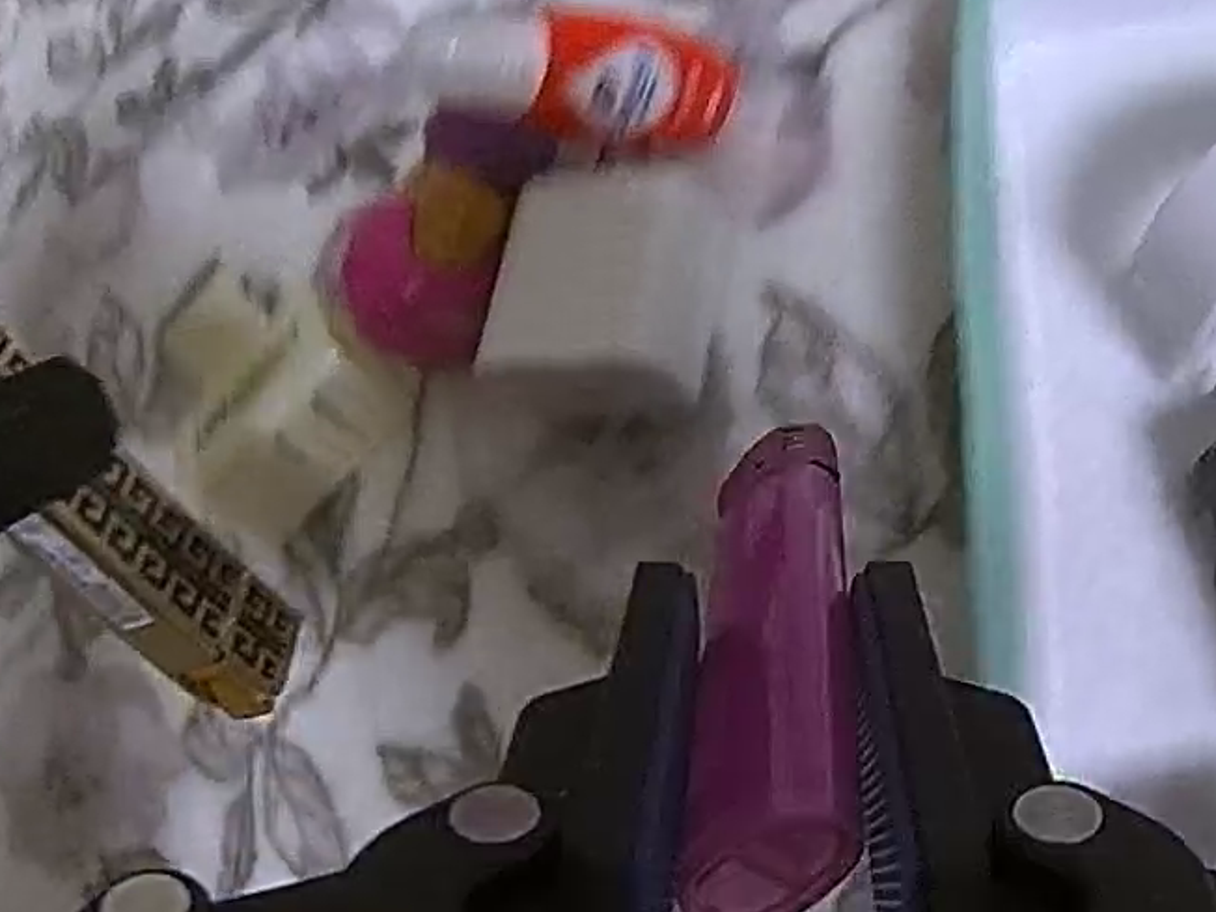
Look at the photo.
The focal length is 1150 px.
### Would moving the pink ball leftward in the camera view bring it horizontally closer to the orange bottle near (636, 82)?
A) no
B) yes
A) no

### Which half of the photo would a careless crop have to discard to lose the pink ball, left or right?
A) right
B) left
B) left

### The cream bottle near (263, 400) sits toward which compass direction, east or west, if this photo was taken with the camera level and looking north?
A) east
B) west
B) west

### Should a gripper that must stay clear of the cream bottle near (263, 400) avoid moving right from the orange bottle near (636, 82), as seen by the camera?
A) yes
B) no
B) no

